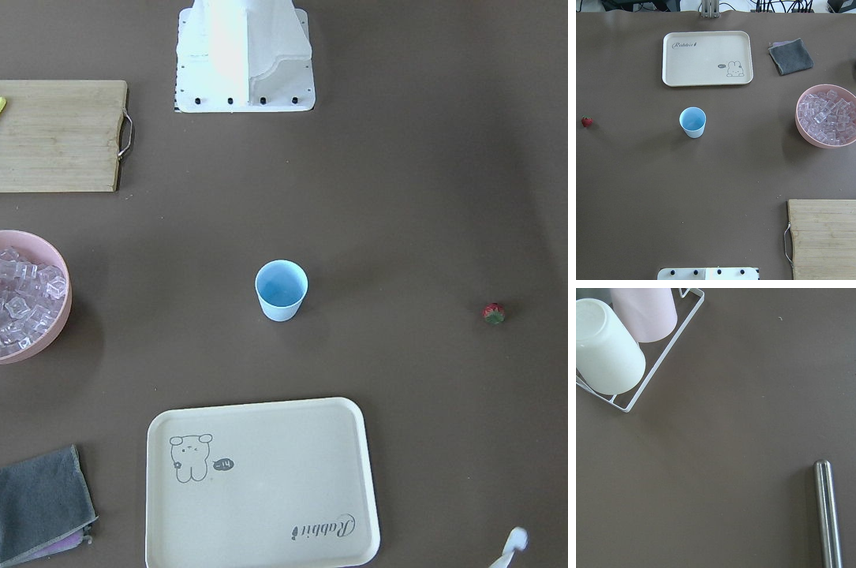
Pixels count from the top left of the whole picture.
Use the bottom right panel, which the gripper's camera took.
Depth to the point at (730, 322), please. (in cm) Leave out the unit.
44.4

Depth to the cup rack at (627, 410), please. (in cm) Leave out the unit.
39.5

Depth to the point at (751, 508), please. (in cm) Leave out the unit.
38.3

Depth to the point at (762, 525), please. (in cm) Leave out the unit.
38.0

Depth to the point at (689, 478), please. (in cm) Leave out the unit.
38.6

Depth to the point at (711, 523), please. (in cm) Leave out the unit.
37.5

